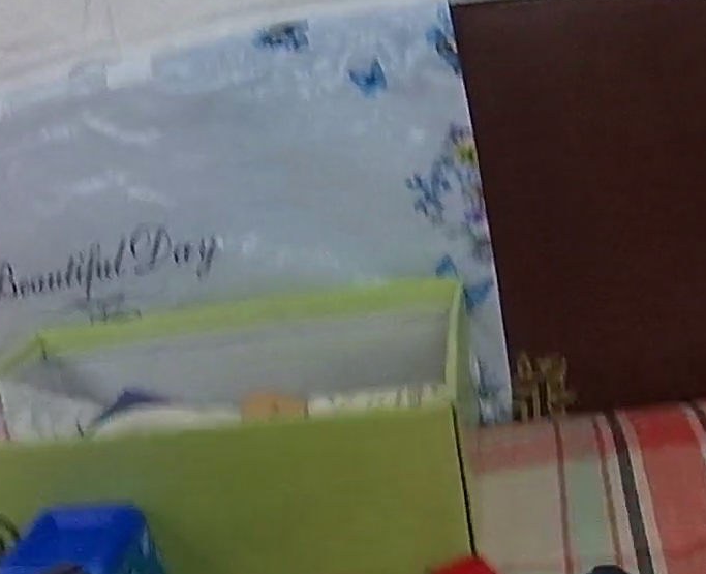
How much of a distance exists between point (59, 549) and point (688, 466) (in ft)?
0.98

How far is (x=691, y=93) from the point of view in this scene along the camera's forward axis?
393mm

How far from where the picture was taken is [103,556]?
0.28m

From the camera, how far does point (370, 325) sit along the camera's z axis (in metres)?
0.44

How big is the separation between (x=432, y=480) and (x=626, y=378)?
19.9 centimetres

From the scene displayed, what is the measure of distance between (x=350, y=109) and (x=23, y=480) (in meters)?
0.26

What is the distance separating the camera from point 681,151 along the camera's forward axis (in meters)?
0.40

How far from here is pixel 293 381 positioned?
1.499 ft

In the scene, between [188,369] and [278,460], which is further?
[188,369]

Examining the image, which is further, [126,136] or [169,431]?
[126,136]

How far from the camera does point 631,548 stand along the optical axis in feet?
1.02

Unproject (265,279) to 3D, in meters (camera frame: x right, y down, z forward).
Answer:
(-0.051, -0.005, 0.452)

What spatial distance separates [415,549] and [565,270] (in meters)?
0.20

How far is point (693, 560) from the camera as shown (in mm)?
291

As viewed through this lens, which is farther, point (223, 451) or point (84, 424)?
point (84, 424)

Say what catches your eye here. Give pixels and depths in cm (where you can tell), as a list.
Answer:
- blue cube box (83,549)
- brown headboard (641,201): 41.2 cm
- lime green box (210,478): 30.6 cm

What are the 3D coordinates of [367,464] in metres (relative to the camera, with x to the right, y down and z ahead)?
(0.006, 0.069, 0.294)

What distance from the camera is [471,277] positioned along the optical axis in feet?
1.43
